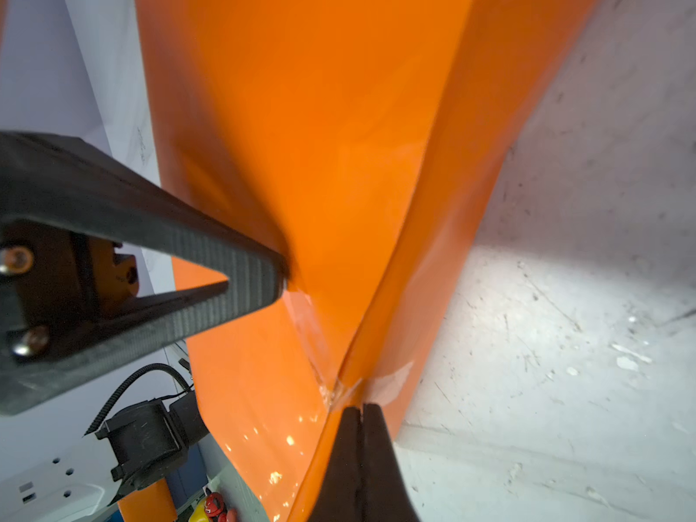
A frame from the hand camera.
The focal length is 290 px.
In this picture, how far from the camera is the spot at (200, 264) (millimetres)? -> The depth is 85mm.
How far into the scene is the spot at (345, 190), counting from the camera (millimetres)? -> Around 66mm.
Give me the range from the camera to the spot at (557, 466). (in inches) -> 5.3in.
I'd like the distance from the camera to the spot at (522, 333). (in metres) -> It's about 0.127m away.
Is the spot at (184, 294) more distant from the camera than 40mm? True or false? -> true
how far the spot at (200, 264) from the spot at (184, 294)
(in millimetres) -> Roughly 19mm.
